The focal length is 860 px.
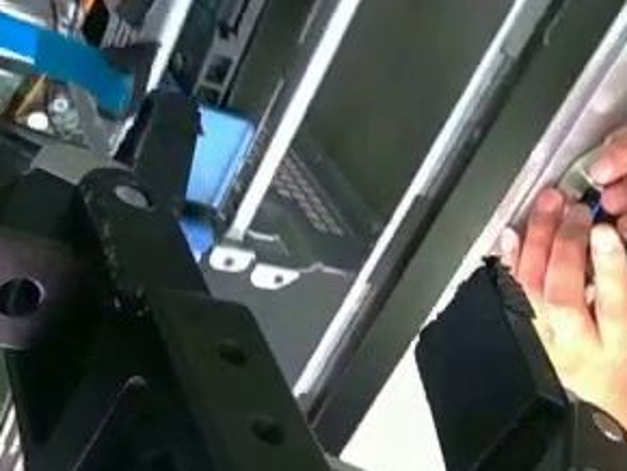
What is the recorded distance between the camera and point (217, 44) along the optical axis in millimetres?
214

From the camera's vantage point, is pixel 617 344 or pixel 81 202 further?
pixel 617 344

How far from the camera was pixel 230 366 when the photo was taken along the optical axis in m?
0.084

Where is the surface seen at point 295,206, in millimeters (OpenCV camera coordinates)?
(-7, -10, 292)

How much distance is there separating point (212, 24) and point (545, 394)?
0.429 ft

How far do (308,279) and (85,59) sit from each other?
129mm

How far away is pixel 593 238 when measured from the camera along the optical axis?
0.464m

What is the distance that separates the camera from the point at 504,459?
0.401 ft

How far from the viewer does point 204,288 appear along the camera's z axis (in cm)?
10.1

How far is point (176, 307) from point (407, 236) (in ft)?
0.549

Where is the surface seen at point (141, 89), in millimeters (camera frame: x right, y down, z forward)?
(-34, -29, 171)

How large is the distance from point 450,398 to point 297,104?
0.367ft

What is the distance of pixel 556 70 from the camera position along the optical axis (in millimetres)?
231

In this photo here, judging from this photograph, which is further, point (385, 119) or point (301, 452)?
point (385, 119)

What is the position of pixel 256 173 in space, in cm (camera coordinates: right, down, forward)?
(-1.6, -1.7, 23.6)

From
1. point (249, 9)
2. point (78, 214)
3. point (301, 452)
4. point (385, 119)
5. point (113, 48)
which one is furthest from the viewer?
point (385, 119)

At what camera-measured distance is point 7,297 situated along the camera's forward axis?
0.331 ft

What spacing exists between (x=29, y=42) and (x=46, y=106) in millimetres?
126

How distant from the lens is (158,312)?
8.7 centimetres

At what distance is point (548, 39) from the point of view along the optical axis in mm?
224

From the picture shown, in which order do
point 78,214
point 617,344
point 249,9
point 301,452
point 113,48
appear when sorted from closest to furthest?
point 301,452, point 78,214, point 113,48, point 249,9, point 617,344

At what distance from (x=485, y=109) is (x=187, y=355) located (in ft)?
0.561

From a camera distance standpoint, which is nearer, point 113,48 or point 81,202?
point 81,202
